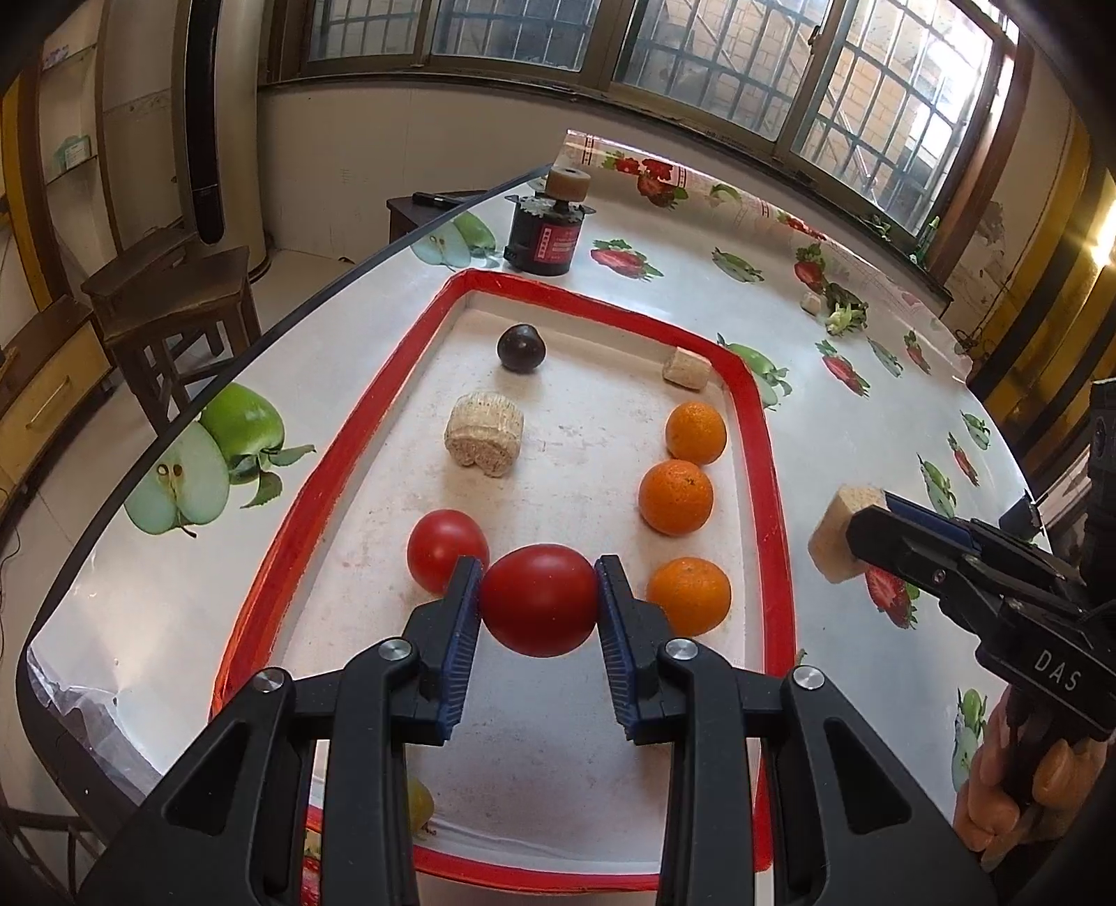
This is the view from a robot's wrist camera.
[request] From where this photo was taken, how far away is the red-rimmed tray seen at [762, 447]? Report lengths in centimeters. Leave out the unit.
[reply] 22.3
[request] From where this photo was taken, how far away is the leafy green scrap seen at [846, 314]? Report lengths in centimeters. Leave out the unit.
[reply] 43.0
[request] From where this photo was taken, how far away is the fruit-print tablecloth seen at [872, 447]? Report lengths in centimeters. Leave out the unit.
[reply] 30.3
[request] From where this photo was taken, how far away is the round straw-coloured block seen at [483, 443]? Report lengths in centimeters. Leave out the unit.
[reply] 18.1
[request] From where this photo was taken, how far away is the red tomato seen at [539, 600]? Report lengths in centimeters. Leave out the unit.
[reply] 10.2
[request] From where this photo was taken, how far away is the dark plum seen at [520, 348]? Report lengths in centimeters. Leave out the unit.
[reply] 23.6
